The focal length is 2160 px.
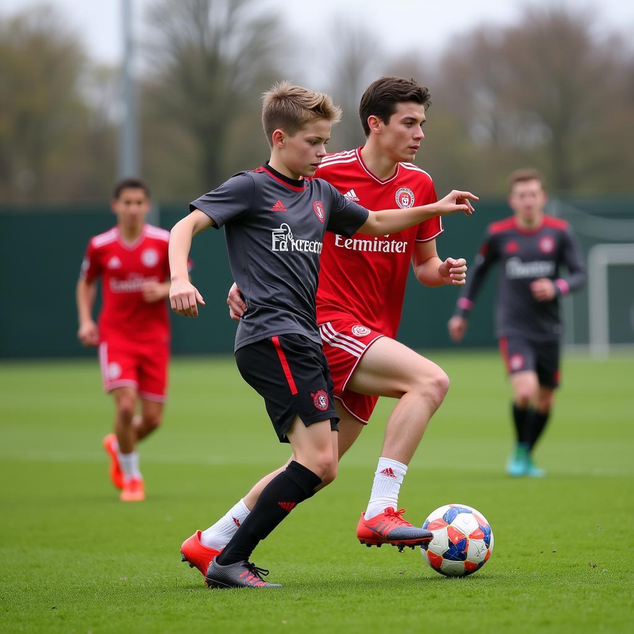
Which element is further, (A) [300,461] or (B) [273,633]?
(A) [300,461]

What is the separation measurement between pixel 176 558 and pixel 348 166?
7.80ft

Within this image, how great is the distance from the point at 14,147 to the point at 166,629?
216ft

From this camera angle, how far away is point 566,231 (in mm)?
19937

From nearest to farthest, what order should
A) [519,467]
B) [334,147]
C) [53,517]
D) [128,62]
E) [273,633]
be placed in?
[273,633] < [53,517] < [519,467] < [128,62] < [334,147]

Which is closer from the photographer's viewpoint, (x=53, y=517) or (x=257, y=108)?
(x=53, y=517)

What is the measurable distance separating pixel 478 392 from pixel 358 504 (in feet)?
67.1

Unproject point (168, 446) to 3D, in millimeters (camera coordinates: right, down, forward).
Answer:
(-1702, 1488, 24797)

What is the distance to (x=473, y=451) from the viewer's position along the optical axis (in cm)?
2245

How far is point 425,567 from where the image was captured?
1088 centimetres

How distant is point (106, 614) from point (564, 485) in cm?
887

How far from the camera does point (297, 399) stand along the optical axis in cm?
933

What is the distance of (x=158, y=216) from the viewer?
178 ft

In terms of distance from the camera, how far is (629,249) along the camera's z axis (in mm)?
54156

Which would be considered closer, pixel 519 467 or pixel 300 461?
pixel 300 461

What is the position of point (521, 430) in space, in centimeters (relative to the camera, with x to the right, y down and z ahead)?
(178, 99, 1884)

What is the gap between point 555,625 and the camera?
7660 millimetres

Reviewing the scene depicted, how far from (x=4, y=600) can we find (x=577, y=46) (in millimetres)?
66366

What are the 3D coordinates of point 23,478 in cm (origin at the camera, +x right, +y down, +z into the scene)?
(-270, 149, 1992)

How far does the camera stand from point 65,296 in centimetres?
5256

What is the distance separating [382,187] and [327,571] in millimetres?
2045

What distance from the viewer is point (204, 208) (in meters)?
9.32

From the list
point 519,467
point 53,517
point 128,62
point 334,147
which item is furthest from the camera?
point 334,147
